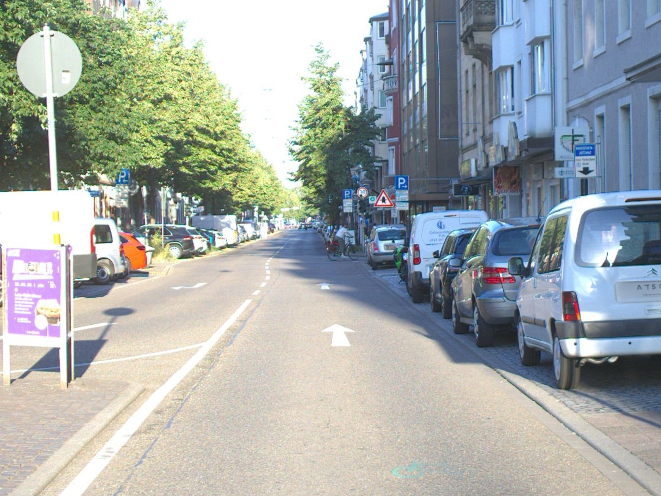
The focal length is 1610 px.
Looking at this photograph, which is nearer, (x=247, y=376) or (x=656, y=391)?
(x=656, y=391)

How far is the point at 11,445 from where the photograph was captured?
434 inches

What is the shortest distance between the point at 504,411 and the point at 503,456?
274 centimetres

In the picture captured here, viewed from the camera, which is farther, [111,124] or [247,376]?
[111,124]

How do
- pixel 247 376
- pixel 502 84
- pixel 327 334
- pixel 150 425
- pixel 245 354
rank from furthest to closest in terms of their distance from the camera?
pixel 502 84, pixel 327 334, pixel 245 354, pixel 247 376, pixel 150 425

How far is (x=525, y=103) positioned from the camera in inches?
1998

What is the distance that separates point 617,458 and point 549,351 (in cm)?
606

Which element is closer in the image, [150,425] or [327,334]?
[150,425]

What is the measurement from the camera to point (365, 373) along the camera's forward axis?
680 inches

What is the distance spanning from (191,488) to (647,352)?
19.8 ft

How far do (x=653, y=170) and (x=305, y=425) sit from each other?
68.3 feet

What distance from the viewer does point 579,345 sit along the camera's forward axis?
14.3 metres

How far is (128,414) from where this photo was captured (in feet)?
42.2

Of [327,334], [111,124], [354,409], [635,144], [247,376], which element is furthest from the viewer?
[111,124]

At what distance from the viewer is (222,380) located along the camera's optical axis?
16.4 meters

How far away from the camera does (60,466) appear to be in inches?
399

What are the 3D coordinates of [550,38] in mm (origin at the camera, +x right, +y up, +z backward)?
(5855, 5515, -42904)

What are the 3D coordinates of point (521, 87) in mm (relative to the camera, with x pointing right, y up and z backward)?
(6039, 5039, -50938)

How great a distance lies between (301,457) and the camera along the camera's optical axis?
35.5 feet

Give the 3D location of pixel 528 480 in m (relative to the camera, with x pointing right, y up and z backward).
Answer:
(1.23, -1.43, -9.98)

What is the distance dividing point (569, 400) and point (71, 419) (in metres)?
4.53

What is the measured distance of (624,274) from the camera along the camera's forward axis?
566 inches

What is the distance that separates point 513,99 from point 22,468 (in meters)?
44.8
